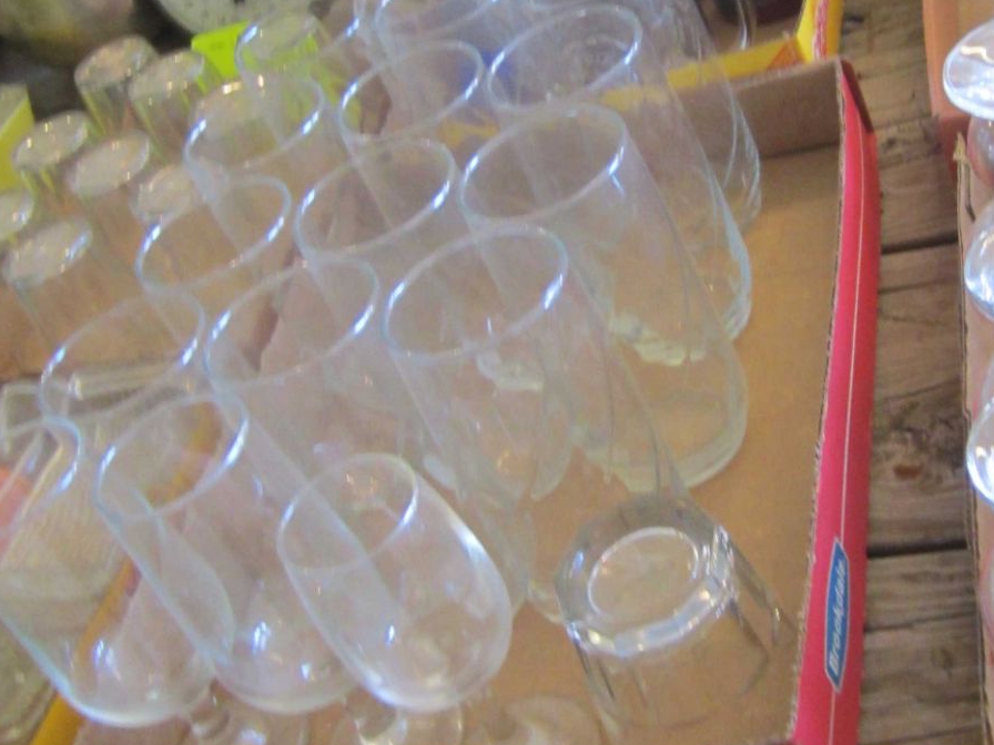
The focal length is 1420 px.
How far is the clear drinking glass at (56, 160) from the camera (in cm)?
104.1
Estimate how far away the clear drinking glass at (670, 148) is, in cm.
81.8
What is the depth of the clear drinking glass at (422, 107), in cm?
84.7
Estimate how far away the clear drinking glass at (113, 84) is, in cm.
111.1
